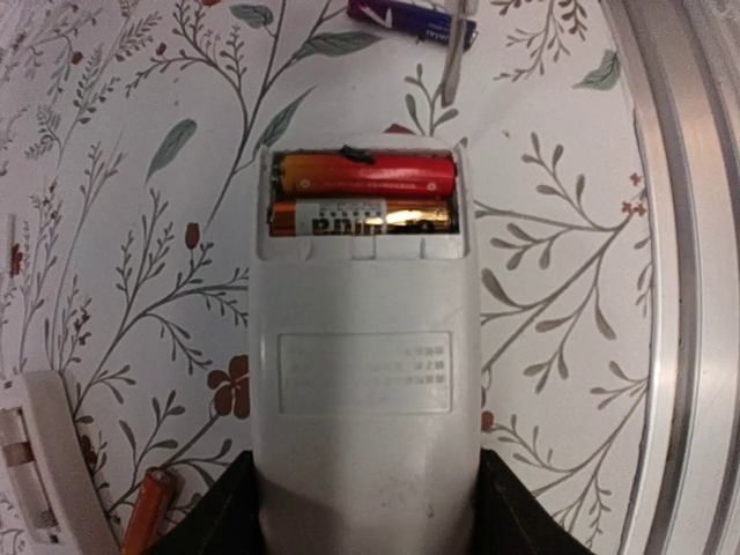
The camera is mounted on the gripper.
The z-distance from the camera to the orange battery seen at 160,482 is 97 mm.
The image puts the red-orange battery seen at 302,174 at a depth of 92 mm.
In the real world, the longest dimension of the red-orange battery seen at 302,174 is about 44 mm.
